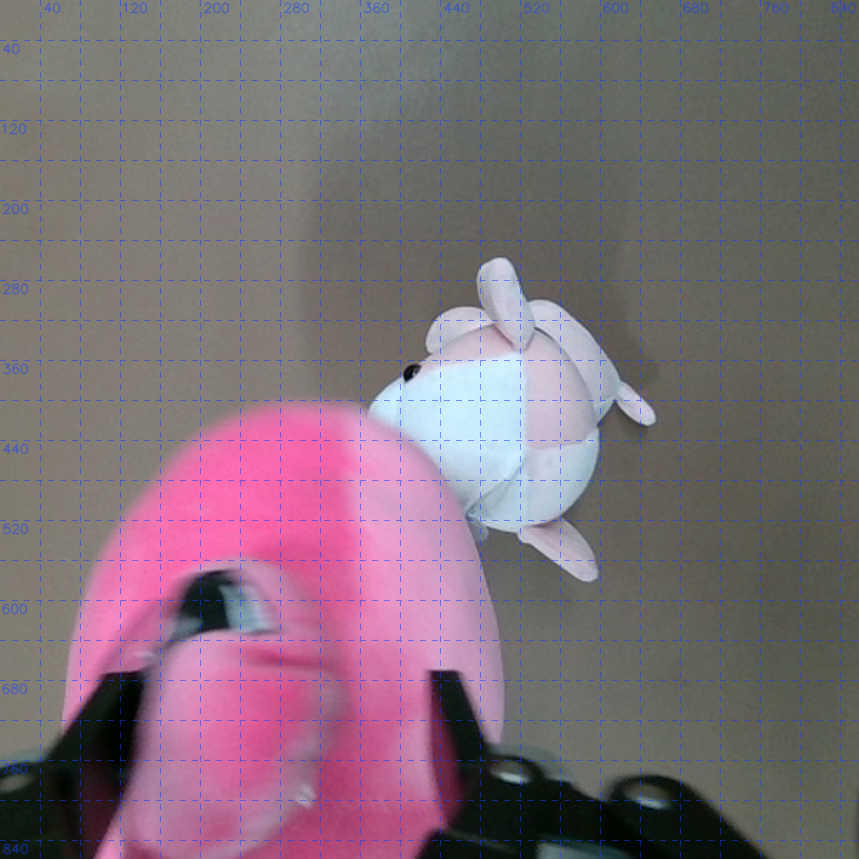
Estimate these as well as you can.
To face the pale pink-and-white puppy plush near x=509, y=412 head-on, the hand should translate 10 cm to the right and 5 cm up.
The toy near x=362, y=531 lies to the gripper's right.
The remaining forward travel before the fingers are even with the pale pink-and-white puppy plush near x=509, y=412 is 17 cm.
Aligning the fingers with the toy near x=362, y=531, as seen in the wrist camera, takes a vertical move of 3 cm up.
